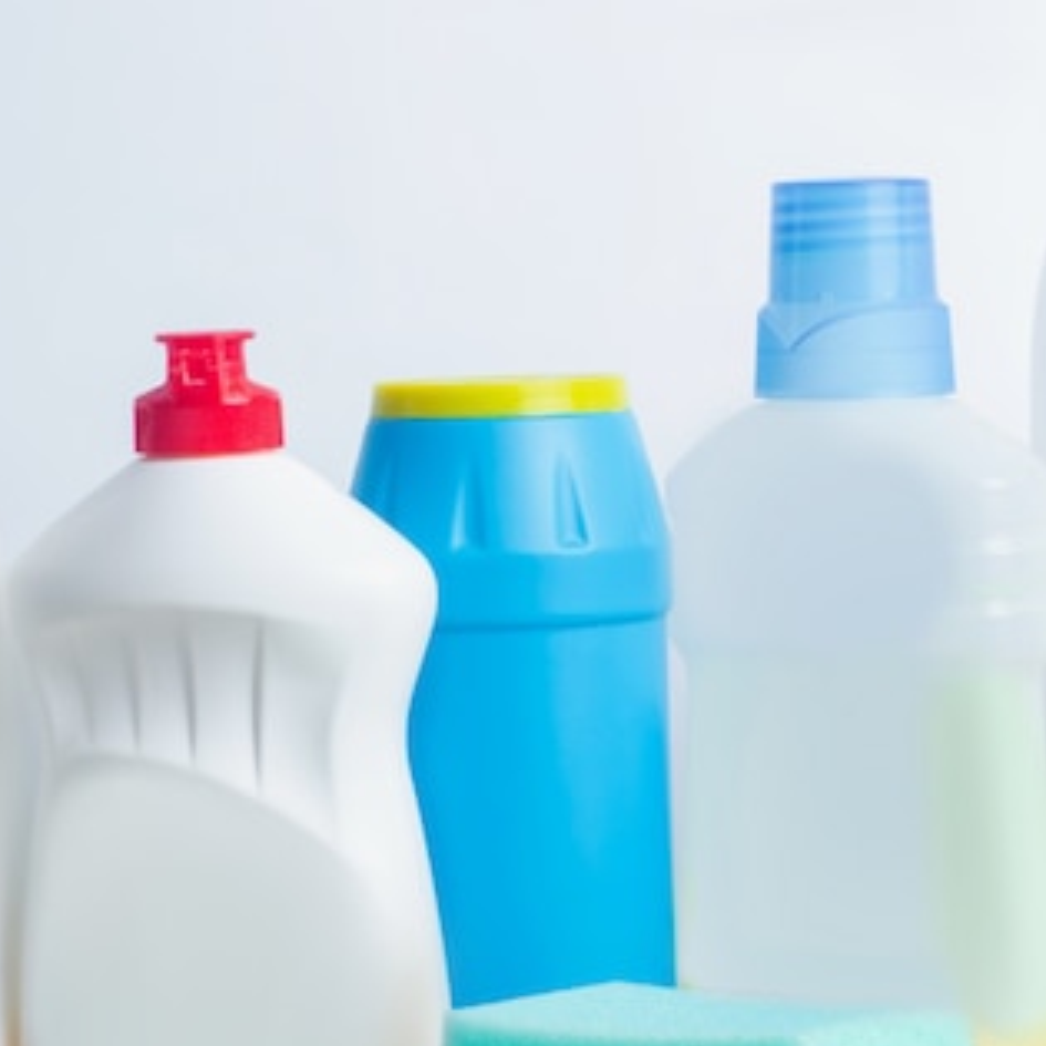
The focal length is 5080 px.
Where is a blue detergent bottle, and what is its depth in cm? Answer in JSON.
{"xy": [532, 675], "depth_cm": 120.1}
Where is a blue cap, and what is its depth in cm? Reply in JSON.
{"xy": [851, 293], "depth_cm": 119.8}
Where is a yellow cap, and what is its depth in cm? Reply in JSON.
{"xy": [499, 396], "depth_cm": 119.1}
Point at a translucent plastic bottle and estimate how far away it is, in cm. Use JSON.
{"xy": [240, 851], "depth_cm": 112.8}
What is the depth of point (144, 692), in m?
1.130
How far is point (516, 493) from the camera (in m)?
1.189
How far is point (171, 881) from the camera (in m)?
1.133
